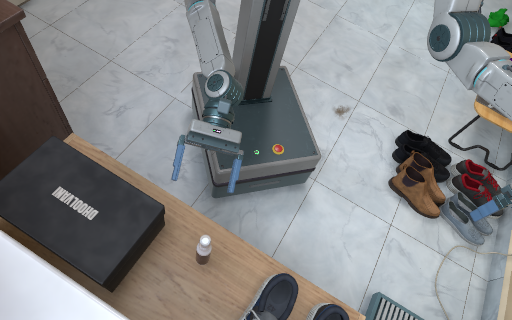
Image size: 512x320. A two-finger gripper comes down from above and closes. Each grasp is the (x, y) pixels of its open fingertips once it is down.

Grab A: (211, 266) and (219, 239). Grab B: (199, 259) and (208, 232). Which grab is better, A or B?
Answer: B

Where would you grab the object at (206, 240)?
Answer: [[193, 245], [215, 248]]

